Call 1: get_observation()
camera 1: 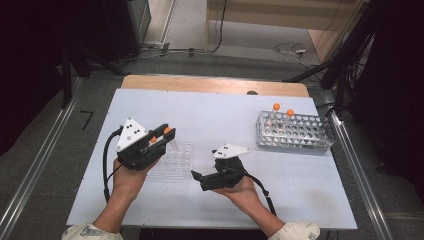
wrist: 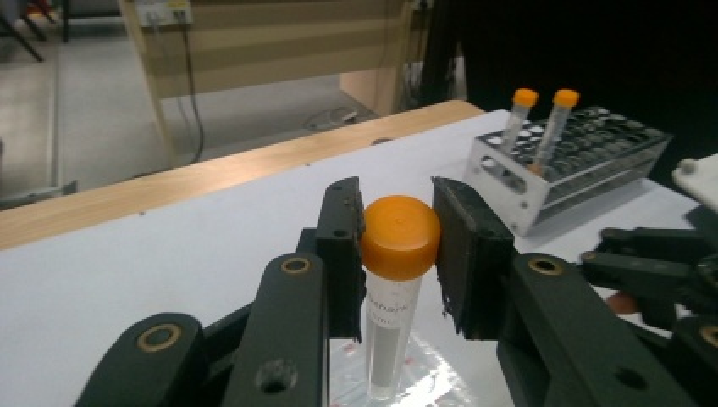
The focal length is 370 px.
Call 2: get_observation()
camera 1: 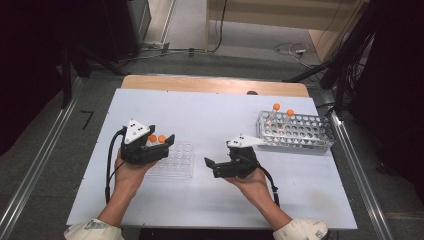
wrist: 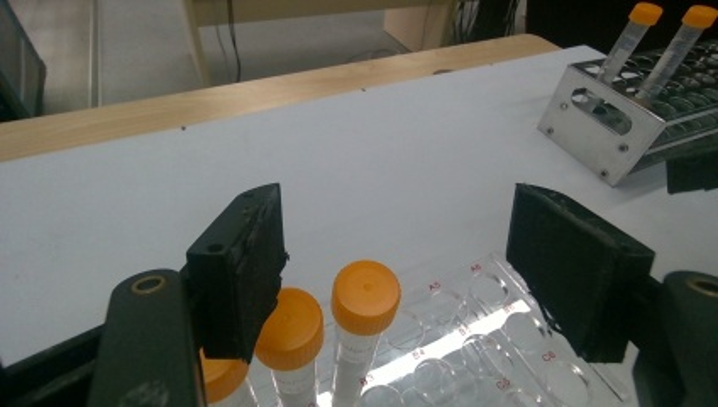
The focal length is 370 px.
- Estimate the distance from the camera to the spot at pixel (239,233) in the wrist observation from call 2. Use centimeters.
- 7.1 cm
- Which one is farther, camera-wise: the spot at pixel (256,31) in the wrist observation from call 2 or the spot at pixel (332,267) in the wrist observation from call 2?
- the spot at pixel (256,31) in the wrist observation from call 2
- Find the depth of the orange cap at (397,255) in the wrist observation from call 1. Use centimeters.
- 9.0 cm
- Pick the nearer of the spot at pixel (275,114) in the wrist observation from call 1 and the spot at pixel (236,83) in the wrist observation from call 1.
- the spot at pixel (236,83) in the wrist observation from call 1
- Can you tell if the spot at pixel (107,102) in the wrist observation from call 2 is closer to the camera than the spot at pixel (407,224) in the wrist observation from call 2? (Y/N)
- N
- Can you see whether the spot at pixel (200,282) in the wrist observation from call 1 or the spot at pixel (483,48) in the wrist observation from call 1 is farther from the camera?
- the spot at pixel (483,48) in the wrist observation from call 1
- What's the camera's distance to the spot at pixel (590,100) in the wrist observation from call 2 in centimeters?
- 35.0 cm
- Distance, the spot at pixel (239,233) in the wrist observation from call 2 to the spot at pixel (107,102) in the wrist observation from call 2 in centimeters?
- 185.1 cm
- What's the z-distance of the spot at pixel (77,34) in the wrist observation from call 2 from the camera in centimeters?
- 195.3 cm
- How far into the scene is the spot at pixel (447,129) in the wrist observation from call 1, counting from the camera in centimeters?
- 59.6 cm
